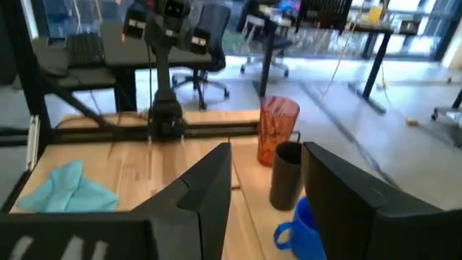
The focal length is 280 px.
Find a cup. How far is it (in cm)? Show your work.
Location: (286, 184)
Edges: (283, 210), (291, 141)
Size in the image = √((291 − 283)² + (210 − 141)²) = 69 px
Physical size ≈ 13.9 cm
Distance = focal length × physical size / size in the image = 280 × 13.9 / 69 = 56.4 cm
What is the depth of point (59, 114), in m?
1.051
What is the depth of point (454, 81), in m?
4.489
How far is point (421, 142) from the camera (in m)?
2.738
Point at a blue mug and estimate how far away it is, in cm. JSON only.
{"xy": [303, 243], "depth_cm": 44.6}
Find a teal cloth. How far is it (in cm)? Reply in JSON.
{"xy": [69, 194], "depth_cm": 67.3}
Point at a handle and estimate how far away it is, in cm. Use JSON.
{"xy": [286, 226], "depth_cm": 46.8}
